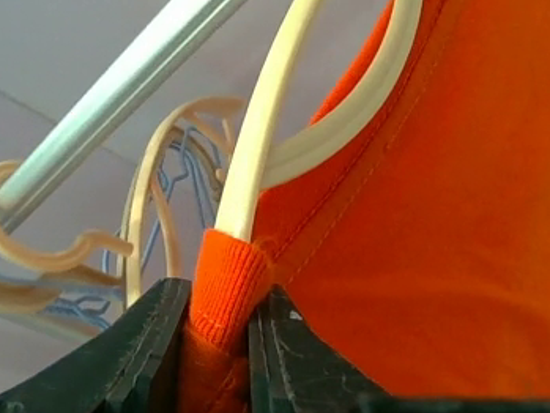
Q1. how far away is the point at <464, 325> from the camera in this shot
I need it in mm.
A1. 190 mm.

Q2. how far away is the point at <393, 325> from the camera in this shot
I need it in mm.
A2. 178 mm.

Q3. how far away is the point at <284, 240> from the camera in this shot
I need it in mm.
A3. 152 mm.

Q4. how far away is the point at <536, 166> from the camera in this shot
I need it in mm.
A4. 214 mm.

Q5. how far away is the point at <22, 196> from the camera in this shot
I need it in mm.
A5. 283 mm.

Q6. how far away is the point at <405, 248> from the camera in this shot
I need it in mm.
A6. 183 mm.

